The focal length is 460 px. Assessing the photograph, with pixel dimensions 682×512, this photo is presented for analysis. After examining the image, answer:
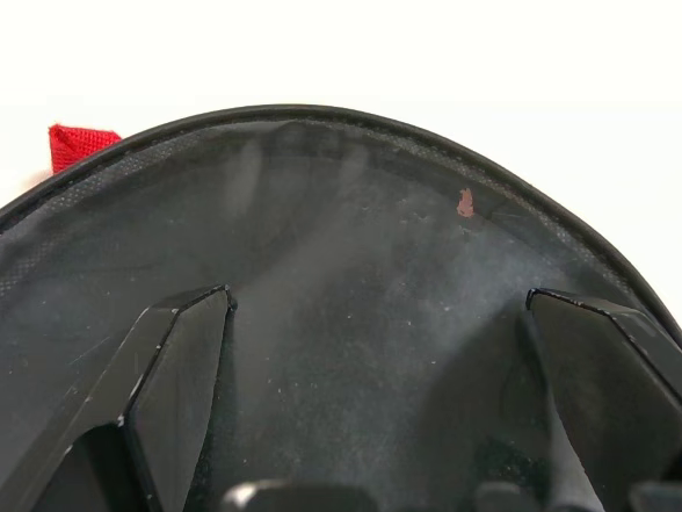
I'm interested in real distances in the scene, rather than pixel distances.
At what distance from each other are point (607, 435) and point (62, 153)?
0.466 ft

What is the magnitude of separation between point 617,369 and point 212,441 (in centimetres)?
7.7

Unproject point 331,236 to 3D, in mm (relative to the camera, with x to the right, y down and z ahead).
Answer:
(-2, -5, 116)

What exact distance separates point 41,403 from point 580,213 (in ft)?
0.47

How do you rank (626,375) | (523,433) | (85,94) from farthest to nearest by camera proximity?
(85,94) > (523,433) > (626,375)

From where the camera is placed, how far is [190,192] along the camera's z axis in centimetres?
11.8

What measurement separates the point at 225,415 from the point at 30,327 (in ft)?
0.16

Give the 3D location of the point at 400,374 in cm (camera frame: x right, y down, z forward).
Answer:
(1.3, 2.7, 10.2)

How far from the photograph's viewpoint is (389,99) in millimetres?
146

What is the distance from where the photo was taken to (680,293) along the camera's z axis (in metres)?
0.12

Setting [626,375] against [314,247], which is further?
[314,247]

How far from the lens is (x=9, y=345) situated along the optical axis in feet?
0.33

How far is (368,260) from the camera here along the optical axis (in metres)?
0.11

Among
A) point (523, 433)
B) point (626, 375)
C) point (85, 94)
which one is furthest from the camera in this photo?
point (85, 94)

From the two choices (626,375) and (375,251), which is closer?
(626,375)

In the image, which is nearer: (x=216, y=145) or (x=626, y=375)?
(x=626, y=375)

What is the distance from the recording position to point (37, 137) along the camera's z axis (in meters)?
0.13

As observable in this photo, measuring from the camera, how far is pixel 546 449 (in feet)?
0.31

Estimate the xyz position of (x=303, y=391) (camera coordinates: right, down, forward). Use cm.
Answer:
(-0.8, 3.0, 9.9)

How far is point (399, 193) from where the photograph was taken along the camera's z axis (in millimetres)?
122

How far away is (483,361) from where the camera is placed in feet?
0.34

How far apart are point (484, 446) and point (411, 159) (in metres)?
0.07
